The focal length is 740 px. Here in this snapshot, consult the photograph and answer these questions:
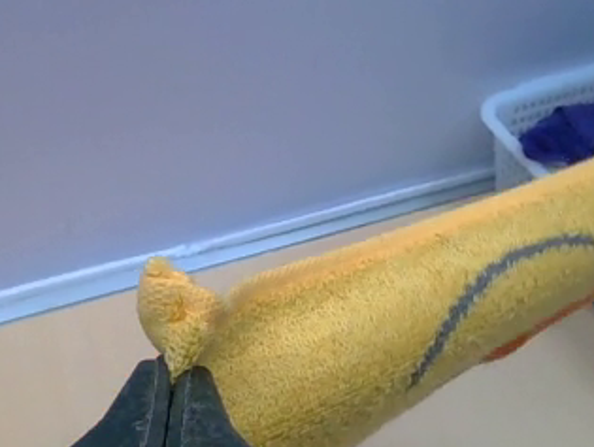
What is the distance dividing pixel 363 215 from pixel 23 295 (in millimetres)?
370

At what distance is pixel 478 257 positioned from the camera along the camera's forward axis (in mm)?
191

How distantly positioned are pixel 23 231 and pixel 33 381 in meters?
0.14

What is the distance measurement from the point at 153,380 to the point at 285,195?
66.6 cm

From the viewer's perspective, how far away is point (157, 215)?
0.73 metres

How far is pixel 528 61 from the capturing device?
0.80 meters

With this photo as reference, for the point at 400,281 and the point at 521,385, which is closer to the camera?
the point at 400,281

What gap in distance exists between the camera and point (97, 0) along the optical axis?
0.55 metres

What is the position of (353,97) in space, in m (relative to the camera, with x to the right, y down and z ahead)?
(0.052, -0.119, 0.733)

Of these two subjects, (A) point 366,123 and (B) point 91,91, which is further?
(A) point 366,123

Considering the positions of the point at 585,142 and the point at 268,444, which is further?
the point at 585,142

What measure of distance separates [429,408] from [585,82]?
41.1 cm

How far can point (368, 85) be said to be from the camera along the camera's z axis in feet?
2.40

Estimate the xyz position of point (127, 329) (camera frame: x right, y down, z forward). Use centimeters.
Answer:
(-16.2, 10.1, 68.6)

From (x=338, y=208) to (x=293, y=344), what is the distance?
67.7 cm

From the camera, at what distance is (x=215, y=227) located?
0.78 meters

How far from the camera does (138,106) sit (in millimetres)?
634

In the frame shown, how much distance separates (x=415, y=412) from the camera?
642mm

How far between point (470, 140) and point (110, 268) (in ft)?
1.38

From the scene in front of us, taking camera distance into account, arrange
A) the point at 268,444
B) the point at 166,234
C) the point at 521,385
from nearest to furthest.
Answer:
the point at 268,444, the point at 521,385, the point at 166,234

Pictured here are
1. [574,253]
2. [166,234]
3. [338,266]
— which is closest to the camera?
[338,266]

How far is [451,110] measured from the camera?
2.647ft

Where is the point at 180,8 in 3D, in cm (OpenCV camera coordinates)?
(-9.3, -16.7, 58.8)
